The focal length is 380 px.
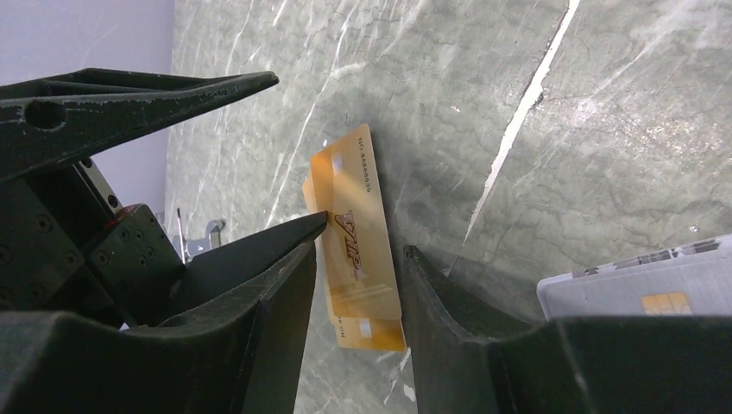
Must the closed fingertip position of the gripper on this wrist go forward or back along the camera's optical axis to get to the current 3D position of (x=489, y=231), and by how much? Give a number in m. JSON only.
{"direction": "back", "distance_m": 0.025}

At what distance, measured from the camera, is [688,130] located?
8.2 centimetres

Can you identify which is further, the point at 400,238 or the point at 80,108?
the point at 400,238

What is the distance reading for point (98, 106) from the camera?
0.112m

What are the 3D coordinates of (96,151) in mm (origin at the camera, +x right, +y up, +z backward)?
(-85, 17, -114)

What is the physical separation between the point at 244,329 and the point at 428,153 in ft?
0.316

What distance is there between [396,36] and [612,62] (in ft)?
0.282

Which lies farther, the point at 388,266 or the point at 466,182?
the point at 388,266

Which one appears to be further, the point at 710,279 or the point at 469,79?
the point at 469,79

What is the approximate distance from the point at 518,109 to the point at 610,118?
26 millimetres

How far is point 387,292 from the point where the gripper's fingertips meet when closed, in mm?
26

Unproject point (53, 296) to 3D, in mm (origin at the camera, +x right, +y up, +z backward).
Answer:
(-113, -32, -131)

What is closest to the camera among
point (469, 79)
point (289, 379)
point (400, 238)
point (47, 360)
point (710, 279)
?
point (47, 360)

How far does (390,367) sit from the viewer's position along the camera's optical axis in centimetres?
16.9

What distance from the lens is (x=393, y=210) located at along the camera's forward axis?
0.161 m

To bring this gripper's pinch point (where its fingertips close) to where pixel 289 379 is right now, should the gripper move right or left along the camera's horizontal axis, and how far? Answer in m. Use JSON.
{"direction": "left", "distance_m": 0.017}

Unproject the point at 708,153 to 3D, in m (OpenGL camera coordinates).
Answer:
(0.072, 0.011, -0.080)

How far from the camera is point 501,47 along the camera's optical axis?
11.7 cm

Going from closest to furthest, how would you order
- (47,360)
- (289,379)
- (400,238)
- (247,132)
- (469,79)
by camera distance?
(47,360) → (289,379) → (469,79) → (400,238) → (247,132)

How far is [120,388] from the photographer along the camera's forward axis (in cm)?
4.1

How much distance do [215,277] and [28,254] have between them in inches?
2.70

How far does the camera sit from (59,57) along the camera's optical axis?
455 millimetres

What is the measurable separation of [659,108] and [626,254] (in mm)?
36

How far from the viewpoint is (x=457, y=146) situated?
133 millimetres

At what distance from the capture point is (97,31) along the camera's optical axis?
46.1 cm

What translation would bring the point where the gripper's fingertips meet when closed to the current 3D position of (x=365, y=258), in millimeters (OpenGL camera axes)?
(2, -6, -23)

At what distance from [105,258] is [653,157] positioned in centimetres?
18.3
